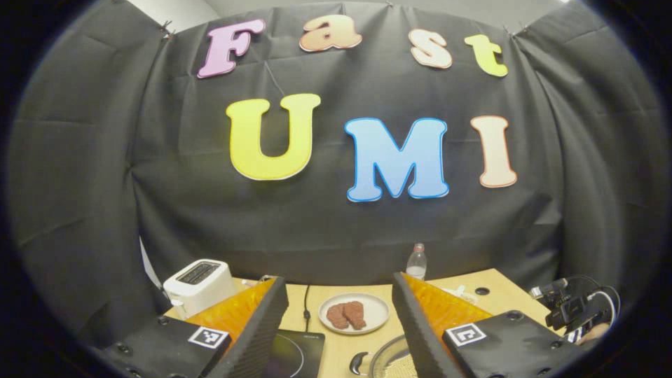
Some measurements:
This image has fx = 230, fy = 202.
[INFO] more remote of the point at (236, 303) and the point at (327, 350): The point at (327, 350).
[INFO] lens-to-point at (430, 249) distance: 77.5 centimetres.
[INFO] distant one of the point at (231, 62), the point at (365, 345): The point at (231, 62).
[INFO] the point at (251, 216) z-depth: 76.6 centimetres.
[INFO] est. distance the point at (430, 249) to the point at (404, 103): 62.3 centimetres.
